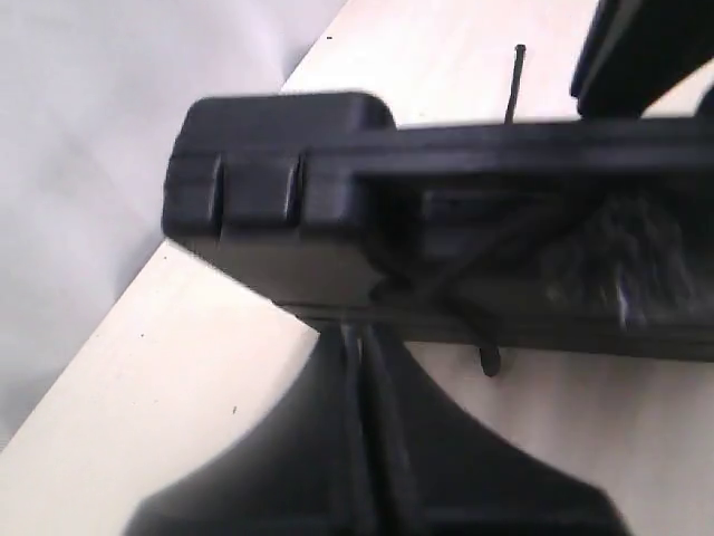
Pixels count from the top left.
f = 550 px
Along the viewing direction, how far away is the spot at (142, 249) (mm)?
480mm
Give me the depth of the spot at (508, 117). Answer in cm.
50.0cm
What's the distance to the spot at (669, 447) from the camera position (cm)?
30.3cm
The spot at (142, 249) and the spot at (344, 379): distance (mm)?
430mm
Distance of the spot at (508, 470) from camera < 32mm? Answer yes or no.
No
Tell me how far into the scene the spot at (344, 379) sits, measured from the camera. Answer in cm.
9.2cm
